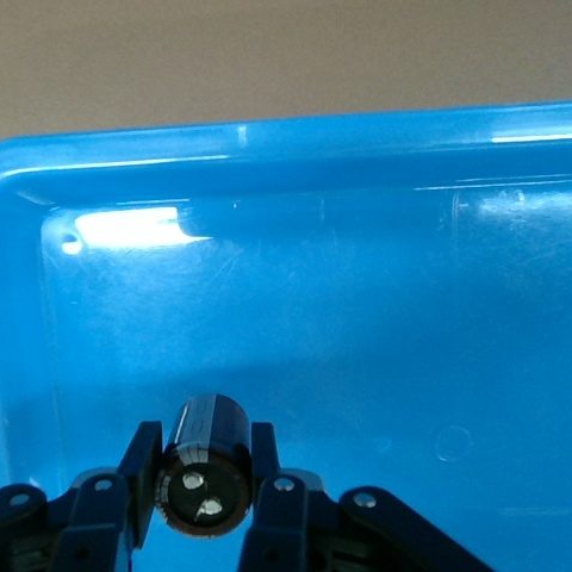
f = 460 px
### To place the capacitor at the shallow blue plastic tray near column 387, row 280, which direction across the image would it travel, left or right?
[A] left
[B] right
B

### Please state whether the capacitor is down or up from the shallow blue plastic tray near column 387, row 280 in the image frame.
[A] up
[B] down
B

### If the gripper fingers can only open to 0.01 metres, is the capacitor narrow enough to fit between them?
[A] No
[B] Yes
A

